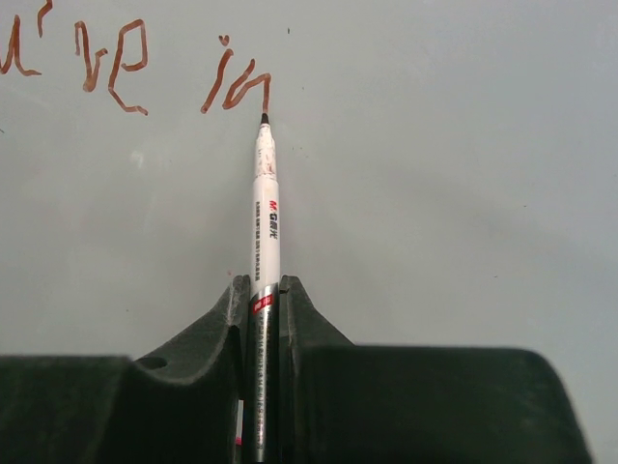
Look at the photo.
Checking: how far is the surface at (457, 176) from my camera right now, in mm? 172mm
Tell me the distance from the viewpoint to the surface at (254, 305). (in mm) 120mm
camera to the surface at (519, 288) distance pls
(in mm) 187mm
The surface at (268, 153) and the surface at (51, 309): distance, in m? 0.173m
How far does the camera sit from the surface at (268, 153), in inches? 6.4in
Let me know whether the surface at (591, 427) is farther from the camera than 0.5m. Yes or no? no
